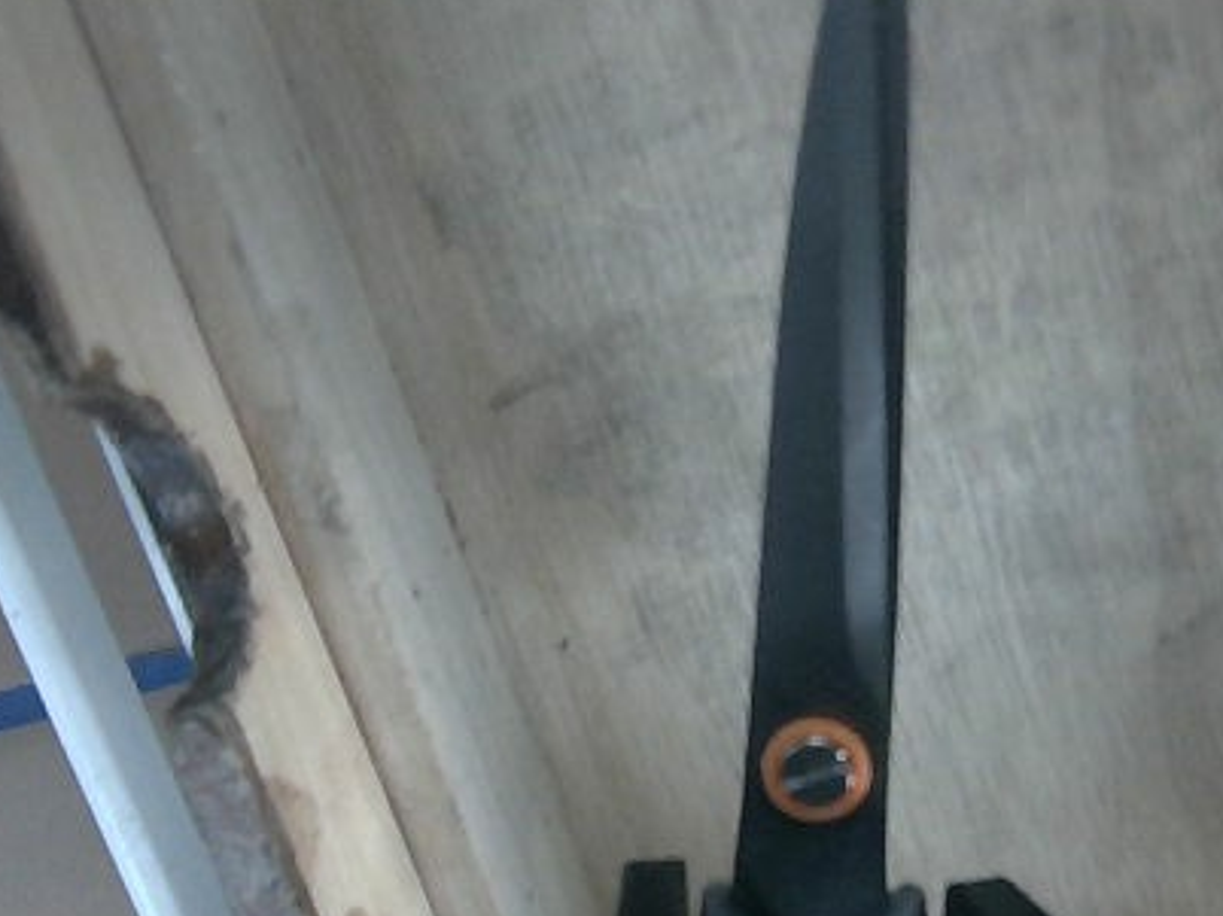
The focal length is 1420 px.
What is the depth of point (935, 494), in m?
0.22
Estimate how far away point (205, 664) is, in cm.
17.9
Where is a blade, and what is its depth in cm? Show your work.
Location: (807, 862)
Edges: (772, 408), (900, 413)
Apparent size = √((900 - 772)² + (413 - 408)²) = 128 px
Actual size ≈ 1.2 cm
Distance from the camera = focal length × actual size / apparent size = 1420 × 1.2 / 128 = 13.3 cm
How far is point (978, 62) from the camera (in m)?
0.20
